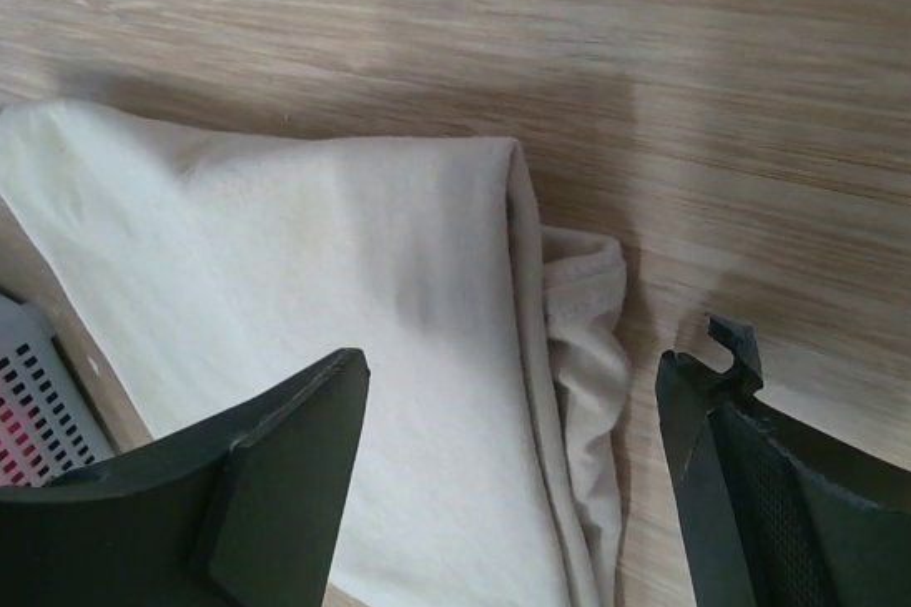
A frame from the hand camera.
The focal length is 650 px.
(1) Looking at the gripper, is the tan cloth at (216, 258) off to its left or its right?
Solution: Left.
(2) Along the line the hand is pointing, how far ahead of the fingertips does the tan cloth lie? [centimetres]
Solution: Approx. 5.3 cm.
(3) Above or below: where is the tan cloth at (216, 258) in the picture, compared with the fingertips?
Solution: Above.
